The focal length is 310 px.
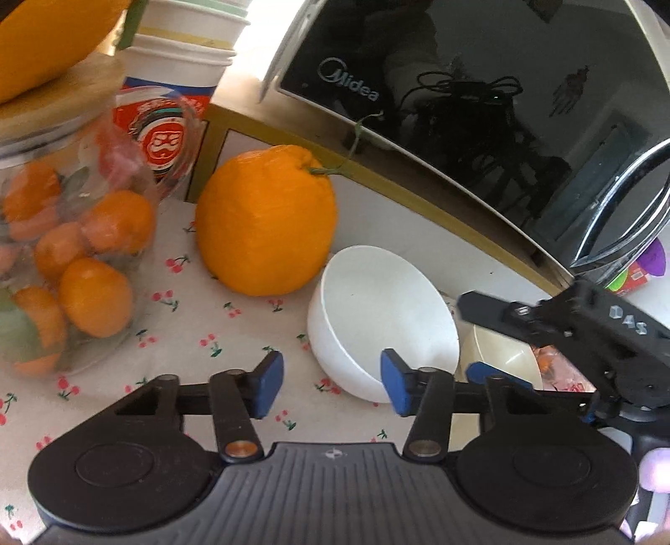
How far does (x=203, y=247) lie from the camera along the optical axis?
0.205m

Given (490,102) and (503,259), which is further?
(503,259)

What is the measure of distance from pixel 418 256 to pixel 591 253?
0.217 metres

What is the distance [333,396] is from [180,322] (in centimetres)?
11.0

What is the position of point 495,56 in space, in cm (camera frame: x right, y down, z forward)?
(11.3, -15.7, 15.0)

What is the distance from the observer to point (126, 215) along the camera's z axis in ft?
0.411

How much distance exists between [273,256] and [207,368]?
81 mm

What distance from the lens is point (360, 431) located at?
19.2 cm

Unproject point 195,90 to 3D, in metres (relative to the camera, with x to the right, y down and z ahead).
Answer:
(-0.087, -0.124, 0.157)

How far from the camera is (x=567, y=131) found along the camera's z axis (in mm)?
184

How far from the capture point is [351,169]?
0.871ft

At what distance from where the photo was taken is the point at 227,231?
0.617 ft

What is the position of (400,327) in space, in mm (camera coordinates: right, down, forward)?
(50, 31, 220)

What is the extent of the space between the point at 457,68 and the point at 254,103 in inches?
6.98

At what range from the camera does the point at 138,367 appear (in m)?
0.143

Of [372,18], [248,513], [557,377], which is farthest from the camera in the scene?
[557,377]

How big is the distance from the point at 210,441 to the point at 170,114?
0.634 ft

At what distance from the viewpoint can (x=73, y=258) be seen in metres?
0.113

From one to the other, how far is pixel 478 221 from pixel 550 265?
0.187 meters

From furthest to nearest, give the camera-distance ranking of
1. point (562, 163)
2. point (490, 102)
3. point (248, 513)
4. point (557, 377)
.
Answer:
point (557, 377), point (562, 163), point (490, 102), point (248, 513)

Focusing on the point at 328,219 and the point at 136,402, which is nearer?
the point at 136,402

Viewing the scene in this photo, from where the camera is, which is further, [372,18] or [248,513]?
[372,18]

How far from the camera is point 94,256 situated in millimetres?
121
